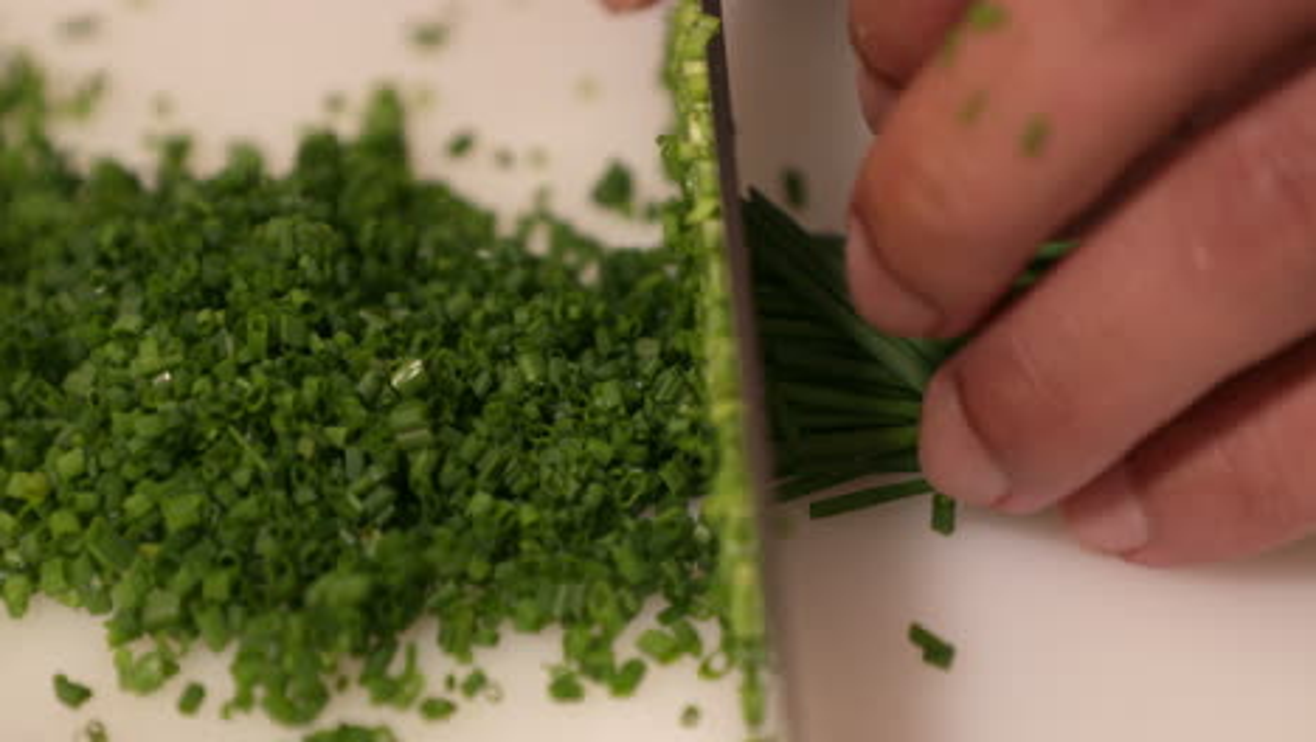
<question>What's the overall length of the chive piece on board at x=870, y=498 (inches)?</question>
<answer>0.5 inches.</answer>
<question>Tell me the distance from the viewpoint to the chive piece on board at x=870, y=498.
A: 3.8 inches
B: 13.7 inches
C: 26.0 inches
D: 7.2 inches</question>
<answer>D</answer>
